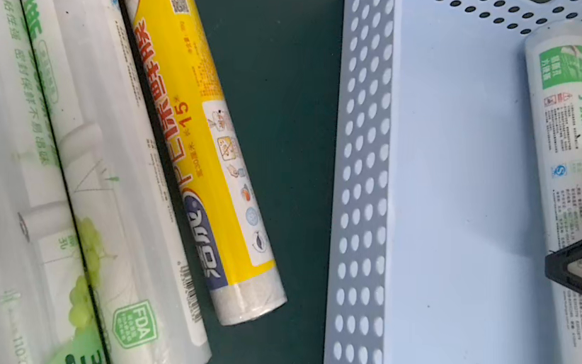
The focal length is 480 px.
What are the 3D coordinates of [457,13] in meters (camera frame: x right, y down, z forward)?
(0.136, -0.130, 0.399)

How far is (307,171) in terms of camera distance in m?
0.321

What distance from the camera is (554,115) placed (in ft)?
1.254

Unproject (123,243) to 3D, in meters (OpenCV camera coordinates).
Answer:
(-0.079, 0.027, 0.221)

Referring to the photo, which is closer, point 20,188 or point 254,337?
point 20,188

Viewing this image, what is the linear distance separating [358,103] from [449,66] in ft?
0.400

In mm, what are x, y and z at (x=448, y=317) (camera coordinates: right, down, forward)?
(111, 90, 339)

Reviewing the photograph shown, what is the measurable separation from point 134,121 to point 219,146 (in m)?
0.046

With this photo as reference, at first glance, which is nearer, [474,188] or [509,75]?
[474,188]

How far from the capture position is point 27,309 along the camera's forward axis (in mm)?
198

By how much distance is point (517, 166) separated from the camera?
39.7 centimetres

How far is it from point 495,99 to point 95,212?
0.327m

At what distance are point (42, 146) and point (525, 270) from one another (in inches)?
13.67

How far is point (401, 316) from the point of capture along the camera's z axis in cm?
32.4

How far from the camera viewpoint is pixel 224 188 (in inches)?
10.00

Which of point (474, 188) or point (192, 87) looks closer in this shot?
point (192, 87)

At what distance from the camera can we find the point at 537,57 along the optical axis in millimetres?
400

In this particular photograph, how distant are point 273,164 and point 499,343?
20.8 centimetres

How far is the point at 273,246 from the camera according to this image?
0.300 m

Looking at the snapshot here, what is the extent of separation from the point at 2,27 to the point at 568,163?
1.249ft

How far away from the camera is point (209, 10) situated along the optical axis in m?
0.316

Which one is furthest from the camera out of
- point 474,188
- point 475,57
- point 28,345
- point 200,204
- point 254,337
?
point 475,57

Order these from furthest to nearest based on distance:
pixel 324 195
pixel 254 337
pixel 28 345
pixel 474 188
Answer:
1. pixel 474 188
2. pixel 324 195
3. pixel 254 337
4. pixel 28 345
